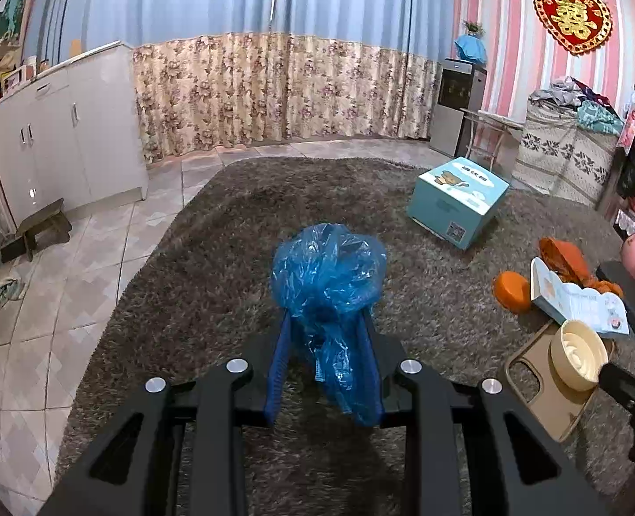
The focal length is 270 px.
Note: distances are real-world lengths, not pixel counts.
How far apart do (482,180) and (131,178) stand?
5.444 ft

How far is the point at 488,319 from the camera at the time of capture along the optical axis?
6.50 inches

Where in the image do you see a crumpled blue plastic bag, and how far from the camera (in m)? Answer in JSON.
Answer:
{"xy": [328, 272], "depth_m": 0.111}

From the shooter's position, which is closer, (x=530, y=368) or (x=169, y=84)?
(x=530, y=368)

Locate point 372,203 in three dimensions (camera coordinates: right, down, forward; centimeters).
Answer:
(5.5, -5.5, 26.6)

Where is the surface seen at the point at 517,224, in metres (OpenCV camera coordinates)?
(0.242, -0.039, 0.264)

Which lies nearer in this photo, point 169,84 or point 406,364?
point 406,364

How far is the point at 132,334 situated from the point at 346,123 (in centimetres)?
251.3

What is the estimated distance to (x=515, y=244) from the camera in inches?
9.34

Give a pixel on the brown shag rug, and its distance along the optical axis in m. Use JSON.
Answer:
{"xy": [217, 232], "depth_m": 0.212}

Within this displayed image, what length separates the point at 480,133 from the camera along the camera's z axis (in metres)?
2.089

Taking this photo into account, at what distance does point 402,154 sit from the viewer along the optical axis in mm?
2174

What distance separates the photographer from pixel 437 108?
227.4cm

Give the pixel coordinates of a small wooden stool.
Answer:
(41, 228)

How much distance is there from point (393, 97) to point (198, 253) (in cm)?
266.7

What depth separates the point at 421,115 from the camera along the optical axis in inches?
95.76

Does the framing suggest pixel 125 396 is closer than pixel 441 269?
Yes

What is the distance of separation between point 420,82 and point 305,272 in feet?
9.469

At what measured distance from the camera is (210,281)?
0.173 metres

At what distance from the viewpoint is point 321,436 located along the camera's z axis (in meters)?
0.105
